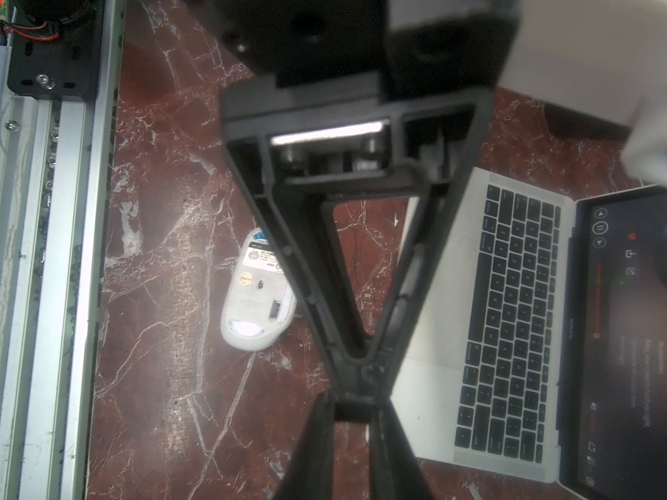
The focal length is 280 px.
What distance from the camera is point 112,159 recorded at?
0.30 meters

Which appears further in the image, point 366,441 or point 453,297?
point 453,297

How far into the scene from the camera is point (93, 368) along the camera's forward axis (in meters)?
0.28

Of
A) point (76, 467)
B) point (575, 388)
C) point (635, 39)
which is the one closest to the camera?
point (635, 39)

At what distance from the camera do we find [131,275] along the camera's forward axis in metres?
0.29

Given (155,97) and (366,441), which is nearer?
(366,441)

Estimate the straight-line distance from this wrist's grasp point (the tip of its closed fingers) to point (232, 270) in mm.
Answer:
231

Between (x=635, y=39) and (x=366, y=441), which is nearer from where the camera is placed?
(x=635, y=39)

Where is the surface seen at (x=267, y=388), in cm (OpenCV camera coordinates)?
(-6.5, 12.8, 28.3)

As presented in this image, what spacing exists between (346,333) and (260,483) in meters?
0.27

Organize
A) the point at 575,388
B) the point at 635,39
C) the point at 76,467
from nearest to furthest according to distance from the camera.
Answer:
the point at 635,39
the point at 76,467
the point at 575,388

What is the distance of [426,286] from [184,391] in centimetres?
28.7

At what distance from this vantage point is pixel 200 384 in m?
0.28

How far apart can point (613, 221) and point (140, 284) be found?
510 millimetres

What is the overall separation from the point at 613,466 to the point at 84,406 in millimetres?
495

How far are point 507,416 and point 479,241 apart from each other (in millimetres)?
180

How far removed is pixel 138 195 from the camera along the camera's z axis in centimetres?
29.9

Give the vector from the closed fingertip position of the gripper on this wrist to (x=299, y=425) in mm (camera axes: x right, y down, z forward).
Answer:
(-39, 112, 186)

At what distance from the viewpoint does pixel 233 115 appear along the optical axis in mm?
71

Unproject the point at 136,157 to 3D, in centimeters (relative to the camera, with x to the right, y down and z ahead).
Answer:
(-20.4, -9.0, 30.4)

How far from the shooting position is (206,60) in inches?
12.95

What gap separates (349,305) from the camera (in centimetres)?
9.6

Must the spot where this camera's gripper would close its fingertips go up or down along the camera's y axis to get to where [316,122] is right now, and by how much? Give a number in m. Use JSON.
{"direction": "up", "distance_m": 0.076}

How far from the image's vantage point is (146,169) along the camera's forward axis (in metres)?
0.30

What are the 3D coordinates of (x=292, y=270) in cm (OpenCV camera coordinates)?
(-1.2, 0.5, 8.1)

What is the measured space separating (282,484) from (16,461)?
1.122ft

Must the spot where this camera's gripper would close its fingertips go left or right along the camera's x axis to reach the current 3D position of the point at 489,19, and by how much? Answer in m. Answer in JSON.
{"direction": "right", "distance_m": 0.016}
